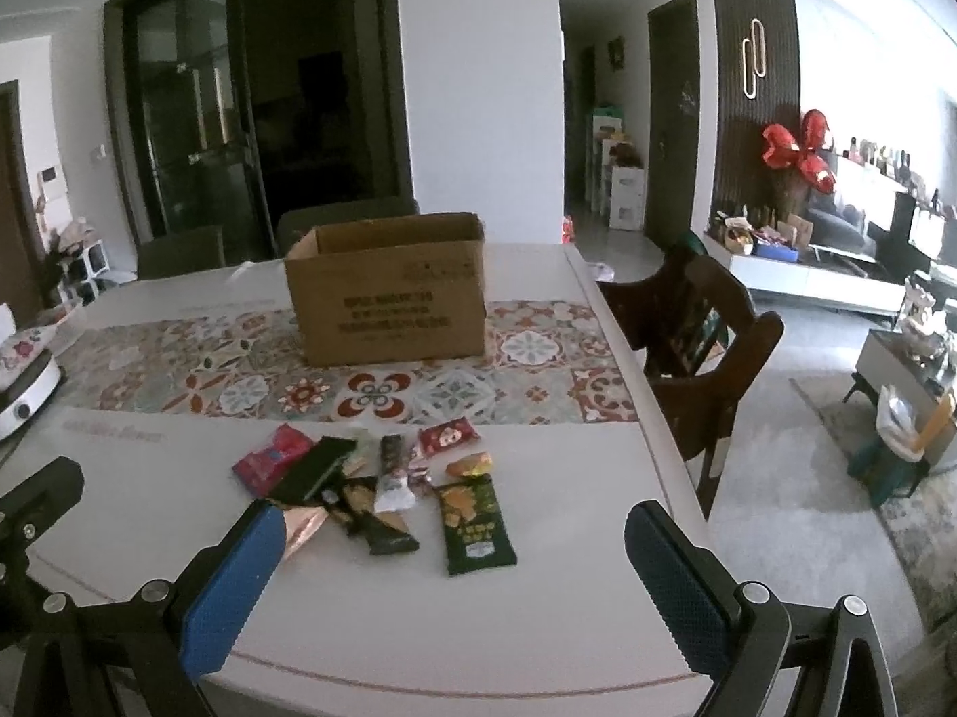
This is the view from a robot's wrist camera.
### Along the image's horizontal, which way should someone push the green packet seen at (474, 523) to move it toward the pink packet seen at (274, 458), left or right?
left

### To set a block down between the green packet seen at (474, 523) and the pink packet seen at (274, 458) in the image, which side of the pink packet seen at (274, 458) should it go on, right or left?
right

